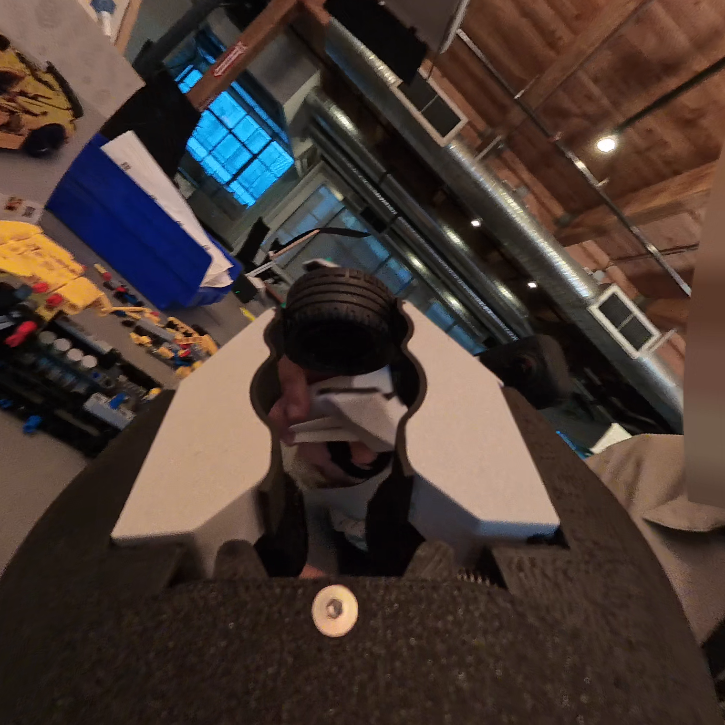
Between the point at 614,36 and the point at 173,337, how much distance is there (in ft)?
11.488

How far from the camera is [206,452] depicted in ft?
0.248

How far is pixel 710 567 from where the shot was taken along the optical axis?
32.4 centimetres

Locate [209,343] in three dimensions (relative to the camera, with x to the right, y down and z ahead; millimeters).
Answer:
(-190, -24, 459)

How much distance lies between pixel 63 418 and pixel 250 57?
4.950 metres

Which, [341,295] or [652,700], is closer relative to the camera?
[652,700]

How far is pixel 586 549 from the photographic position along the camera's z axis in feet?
0.210

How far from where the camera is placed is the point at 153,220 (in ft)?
1.502

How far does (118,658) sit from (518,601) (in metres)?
0.050

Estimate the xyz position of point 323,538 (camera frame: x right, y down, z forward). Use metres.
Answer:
(-0.041, 0.171, 0.385)

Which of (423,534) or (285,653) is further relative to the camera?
(423,534)

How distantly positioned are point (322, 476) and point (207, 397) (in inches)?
9.44

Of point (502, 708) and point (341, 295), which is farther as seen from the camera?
point (341, 295)

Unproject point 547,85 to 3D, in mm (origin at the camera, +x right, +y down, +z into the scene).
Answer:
(1306, -1991, 2725)

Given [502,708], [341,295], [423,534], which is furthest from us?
[341,295]

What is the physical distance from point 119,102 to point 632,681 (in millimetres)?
514

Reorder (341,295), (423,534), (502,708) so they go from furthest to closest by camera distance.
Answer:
1. (341,295)
2. (423,534)
3. (502,708)

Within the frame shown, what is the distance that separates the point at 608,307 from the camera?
3704mm

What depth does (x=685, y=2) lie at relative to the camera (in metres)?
2.128

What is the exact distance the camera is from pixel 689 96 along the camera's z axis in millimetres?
2503

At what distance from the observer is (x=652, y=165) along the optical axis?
10.126 feet

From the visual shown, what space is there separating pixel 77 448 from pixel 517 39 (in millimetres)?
4088

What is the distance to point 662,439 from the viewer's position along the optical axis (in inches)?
16.91
